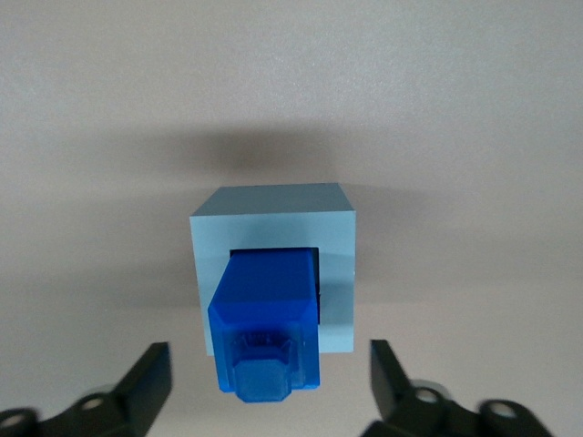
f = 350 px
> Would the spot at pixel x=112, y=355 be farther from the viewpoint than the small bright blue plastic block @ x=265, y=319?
Yes
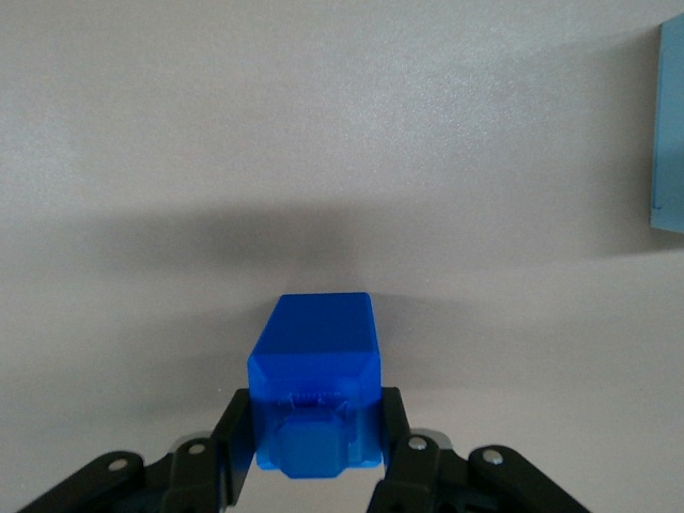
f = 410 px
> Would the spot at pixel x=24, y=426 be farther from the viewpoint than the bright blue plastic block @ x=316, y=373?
Yes
